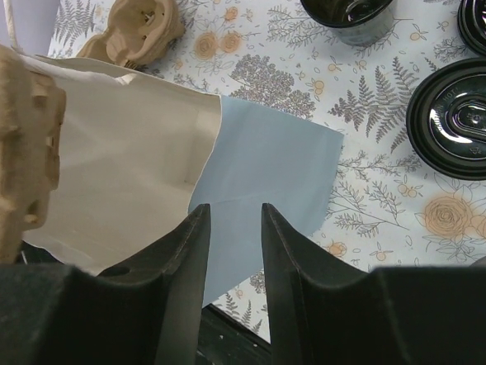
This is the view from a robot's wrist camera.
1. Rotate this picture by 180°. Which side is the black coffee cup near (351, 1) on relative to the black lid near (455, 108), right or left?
right
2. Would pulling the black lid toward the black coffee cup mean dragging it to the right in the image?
no
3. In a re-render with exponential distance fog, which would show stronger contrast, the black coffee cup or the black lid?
the black lid
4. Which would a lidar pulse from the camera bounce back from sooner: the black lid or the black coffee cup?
the black lid
